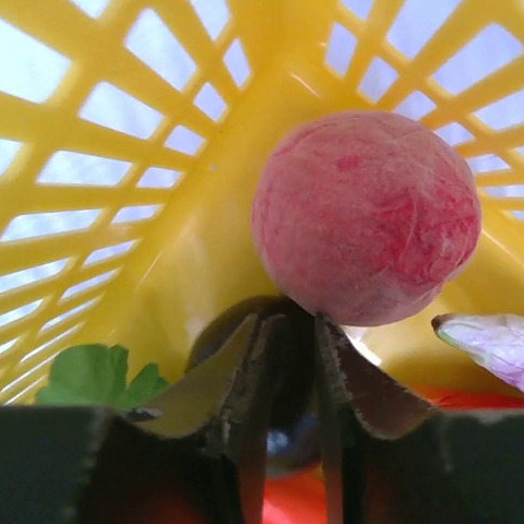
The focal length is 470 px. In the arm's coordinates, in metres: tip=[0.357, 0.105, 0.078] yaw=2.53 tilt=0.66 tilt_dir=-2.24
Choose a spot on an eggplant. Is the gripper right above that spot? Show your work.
Eggplant: pixel (293, 441)
Spot straight below the gripper: (289, 332)
Gap right in the picture ~ 0.000 m
Gap up in the picture ~ -0.024 m
Picture right, in the arm's axes = (cos(yaw), sin(yaw)) = (cos(2.53), sin(2.53)) = (-0.819, 0.574)
Picture up, in the arm's axes = (-sin(yaw), cos(yaw)) = (-0.574, -0.819)
Move = gap right * picture right + gap up * picture up = 0.000 * (-0.819, 0.574) + (-0.024) * (-0.574, -0.819) = (0.014, 0.020) m
Target = tip + move = (0.357, 0.105) + (0.014, 0.020) = (0.371, 0.125) m
Distance to move = sqrt(0.014**2 + 0.020**2) = 0.024 m
Lined up (within 0.02 m)? 0.024 >= 0.02, so no
